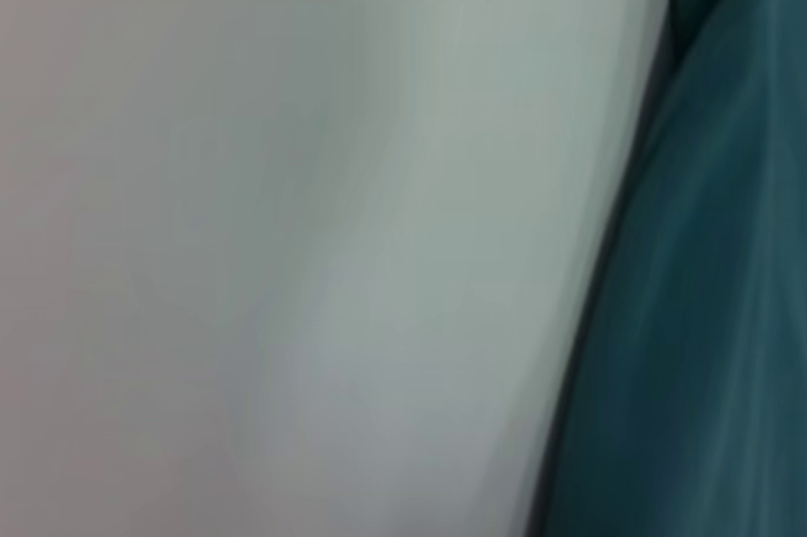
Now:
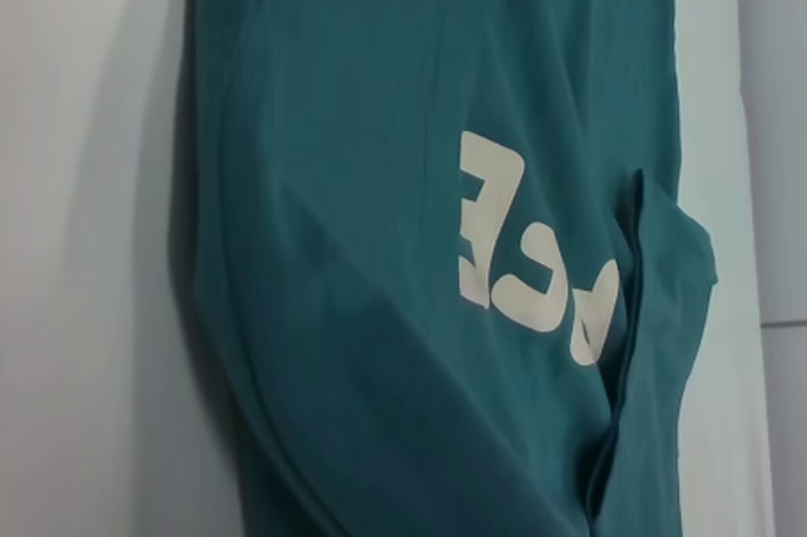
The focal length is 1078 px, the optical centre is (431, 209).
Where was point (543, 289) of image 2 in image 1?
out of view
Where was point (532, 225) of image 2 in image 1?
out of view
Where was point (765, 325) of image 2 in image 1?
out of view
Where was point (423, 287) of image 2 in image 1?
[797, 259]
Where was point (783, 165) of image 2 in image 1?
out of view
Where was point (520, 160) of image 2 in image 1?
out of view
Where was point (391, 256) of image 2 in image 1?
[785, 218]
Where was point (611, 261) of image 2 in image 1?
out of view
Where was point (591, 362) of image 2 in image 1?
out of view
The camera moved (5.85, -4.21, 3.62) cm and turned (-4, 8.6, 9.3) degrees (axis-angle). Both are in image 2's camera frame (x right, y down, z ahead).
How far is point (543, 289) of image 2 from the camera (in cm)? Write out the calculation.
Match in image 1: out of view, so can't triangulate
Depth ≈ 36.3 cm
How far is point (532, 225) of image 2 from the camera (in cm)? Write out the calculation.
Match in image 1: out of view, so can't triangulate
Depth ≈ 35.6 cm
